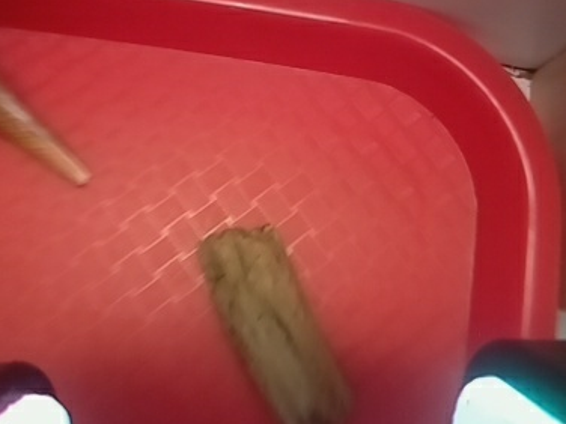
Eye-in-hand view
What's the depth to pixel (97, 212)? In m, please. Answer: 0.141 m
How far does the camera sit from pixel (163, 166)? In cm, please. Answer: 14.6 cm
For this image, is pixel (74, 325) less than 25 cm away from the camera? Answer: yes
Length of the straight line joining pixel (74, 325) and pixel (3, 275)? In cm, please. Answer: 2.5 cm
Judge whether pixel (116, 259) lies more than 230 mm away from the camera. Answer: no
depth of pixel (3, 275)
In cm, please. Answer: 13.4 cm
